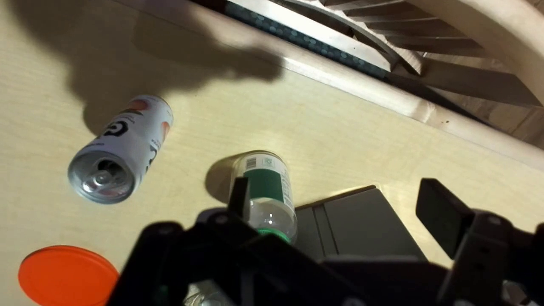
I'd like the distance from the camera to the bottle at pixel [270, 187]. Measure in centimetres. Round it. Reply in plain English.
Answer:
Along the camera's viewing axis, the bottle at pixel [270, 187] is 36 centimetres out.
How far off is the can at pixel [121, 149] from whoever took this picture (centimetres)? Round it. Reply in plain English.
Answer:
The can at pixel [121, 149] is at a depth of 27 centimetres.
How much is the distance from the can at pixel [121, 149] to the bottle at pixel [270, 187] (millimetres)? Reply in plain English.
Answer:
The distance of the can at pixel [121, 149] from the bottle at pixel [270, 187] is about 162 millimetres.
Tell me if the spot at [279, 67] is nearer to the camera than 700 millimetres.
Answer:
yep
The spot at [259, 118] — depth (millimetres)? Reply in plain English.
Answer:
The z-distance from the camera to the spot at [259, 118] is 410 millimetres.
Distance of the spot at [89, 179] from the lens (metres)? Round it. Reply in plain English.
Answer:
From where the picture was taken, the spot at [89, 179] is about 0.27 metres away.
